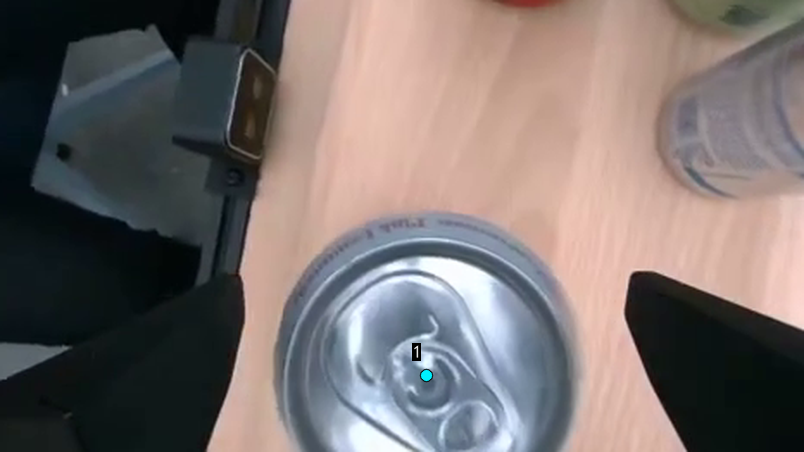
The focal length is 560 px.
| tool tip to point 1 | 1.7 cm. |
